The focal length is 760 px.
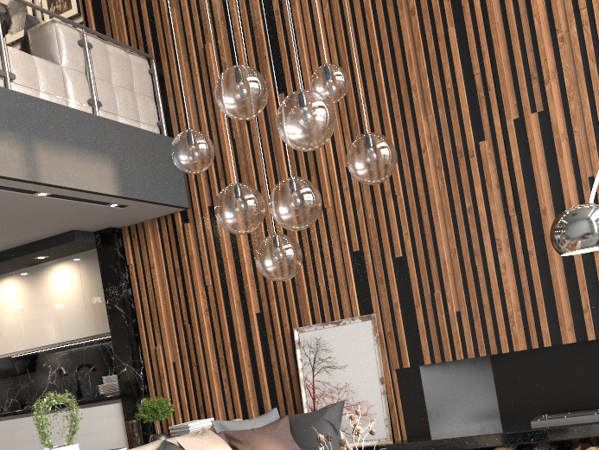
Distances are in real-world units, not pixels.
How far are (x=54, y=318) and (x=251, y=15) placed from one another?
3407 millimetres

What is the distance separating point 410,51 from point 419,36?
0.12 m

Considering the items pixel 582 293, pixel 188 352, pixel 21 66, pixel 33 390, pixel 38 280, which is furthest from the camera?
pixel 33 390

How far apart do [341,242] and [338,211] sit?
24cm

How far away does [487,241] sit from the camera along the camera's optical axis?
5.44m

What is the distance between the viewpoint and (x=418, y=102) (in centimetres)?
576

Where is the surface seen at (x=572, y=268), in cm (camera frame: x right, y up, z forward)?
(188, -30, 517)

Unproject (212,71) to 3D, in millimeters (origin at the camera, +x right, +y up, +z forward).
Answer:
(-726, 1259, 6636)

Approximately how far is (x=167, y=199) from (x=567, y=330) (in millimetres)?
3344

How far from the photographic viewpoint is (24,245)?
7.05 meters

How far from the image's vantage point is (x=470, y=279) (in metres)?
5.48

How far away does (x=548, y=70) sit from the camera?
17.5 ft

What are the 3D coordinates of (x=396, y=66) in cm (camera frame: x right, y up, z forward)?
(73, 117, 591)

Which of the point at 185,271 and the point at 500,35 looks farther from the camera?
the point at 185,271

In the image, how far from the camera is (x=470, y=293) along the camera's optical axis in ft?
17.9

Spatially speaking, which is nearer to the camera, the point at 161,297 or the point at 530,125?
the point at 530,125

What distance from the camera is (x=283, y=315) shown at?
616cm

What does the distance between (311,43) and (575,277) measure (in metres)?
2.73

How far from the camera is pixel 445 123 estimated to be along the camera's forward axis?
5675 mm

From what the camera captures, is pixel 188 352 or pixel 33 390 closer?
pixel 188 352

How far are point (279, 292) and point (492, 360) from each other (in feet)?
5.87

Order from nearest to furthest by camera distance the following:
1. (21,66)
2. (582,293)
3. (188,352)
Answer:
(582,293)
(21,66)
(188,352)

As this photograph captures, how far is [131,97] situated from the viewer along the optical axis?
21.3 feet
